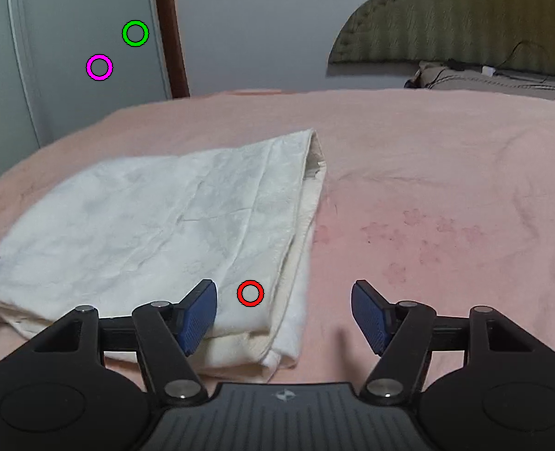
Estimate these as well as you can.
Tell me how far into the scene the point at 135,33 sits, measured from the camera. roughly 129.2 cm
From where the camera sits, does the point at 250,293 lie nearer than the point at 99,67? yes
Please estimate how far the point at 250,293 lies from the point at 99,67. roughly 137.1 cm
